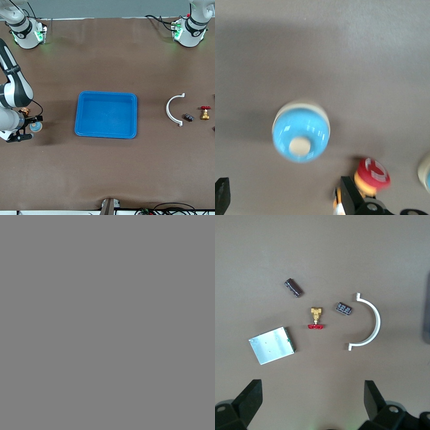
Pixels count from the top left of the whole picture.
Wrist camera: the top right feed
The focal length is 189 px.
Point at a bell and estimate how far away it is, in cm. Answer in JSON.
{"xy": [300, 132], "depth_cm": 17.8}
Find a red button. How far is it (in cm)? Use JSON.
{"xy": [373, 173], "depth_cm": 20.5}
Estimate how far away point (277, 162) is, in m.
0.237
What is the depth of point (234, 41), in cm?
18.5
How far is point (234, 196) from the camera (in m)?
0.264
